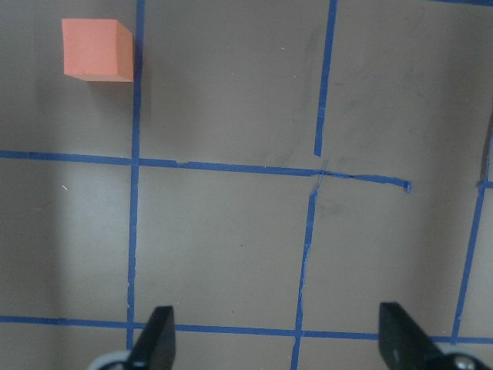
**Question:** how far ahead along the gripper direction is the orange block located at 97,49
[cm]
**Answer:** 26.0

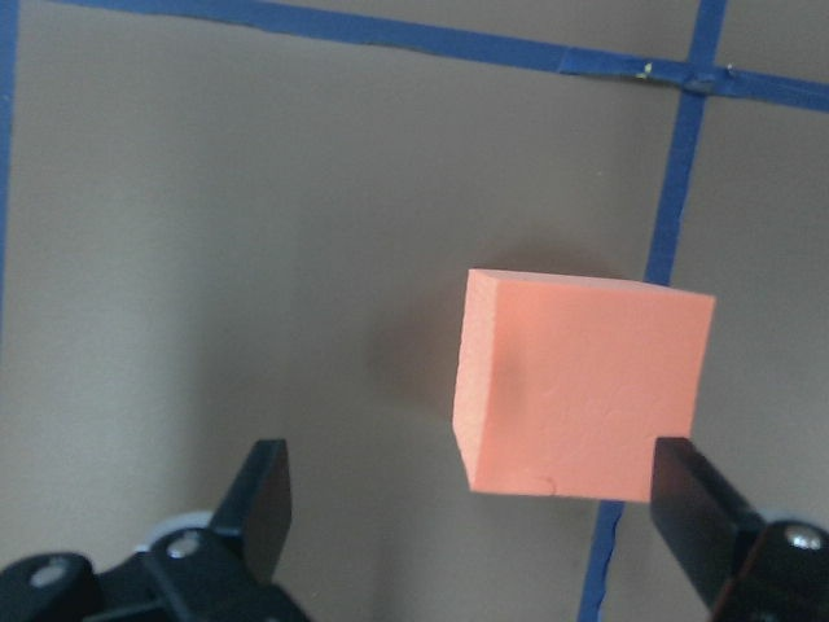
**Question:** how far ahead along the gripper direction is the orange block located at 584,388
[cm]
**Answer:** 1.3

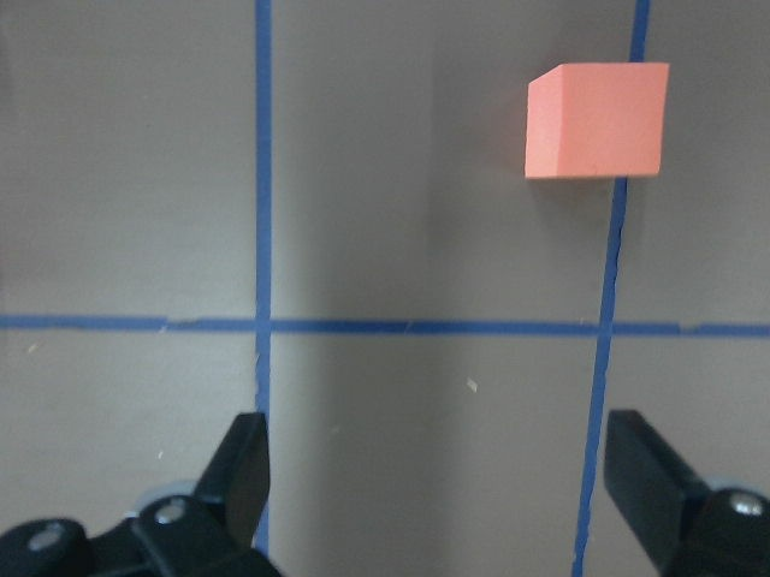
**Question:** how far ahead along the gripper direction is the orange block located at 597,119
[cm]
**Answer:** 18.2

